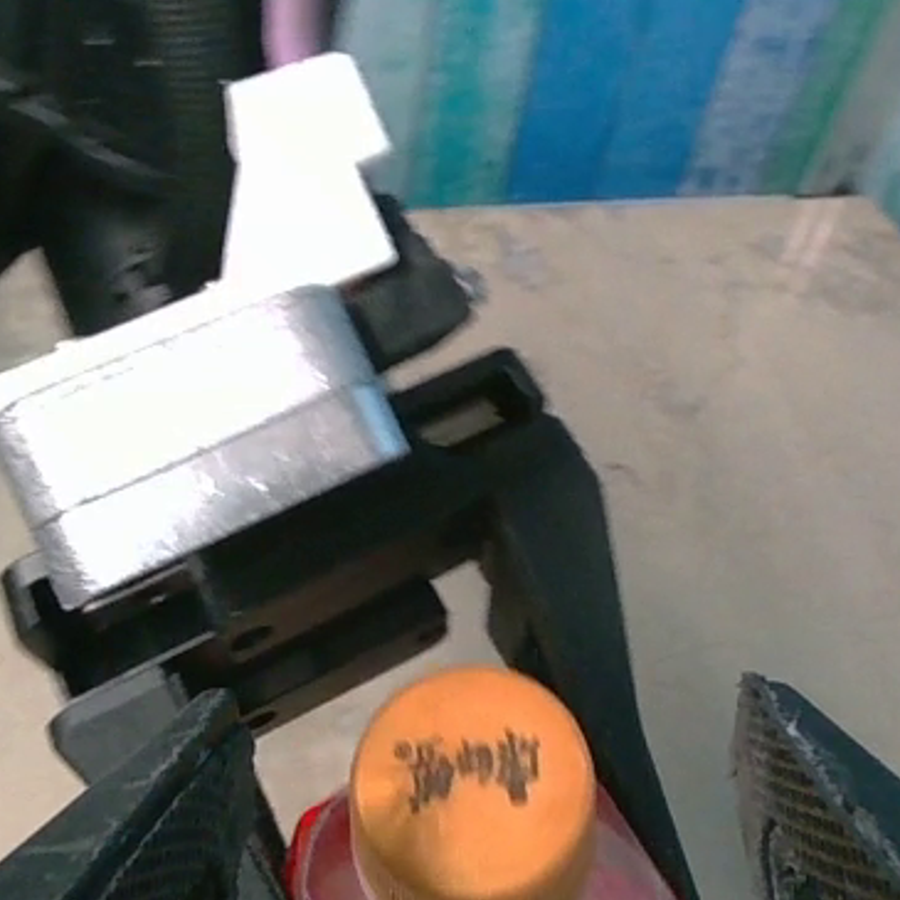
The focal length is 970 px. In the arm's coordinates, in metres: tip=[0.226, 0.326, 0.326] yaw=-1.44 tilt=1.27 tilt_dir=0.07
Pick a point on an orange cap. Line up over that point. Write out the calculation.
Orange cap: pixel (479, 800)
Going straight down, the gripper lands at: (464, 809)
Offset right in the image: about 0.001 m
Offset up in the image: about 0.001 m
Image right, in the arm's axes = (cos(yaw), sin(yaw)) = (cos(-1.44), sin(-1.44)) = (0.130, -0.991)
Image up, in the arm's axes = (-sin(yaw), cos(yaw)) = (0.991, 0.130)
Move = offset right * image right + offset up * image up = 0.001 * (0.130, -0.991) + 0.001 * (0.991, 0.130) = (0.001, -0.001) m
Target = tip + move = (0.226, 0.326) + (0.001, -0.001) = (0.227, 0.325) m
Distance to move = sqrt(0.001^2 + (-0.001)^2) = 0.001 m
Lined up already (within 0.02 m)? 0.001 < 0.02, so yes
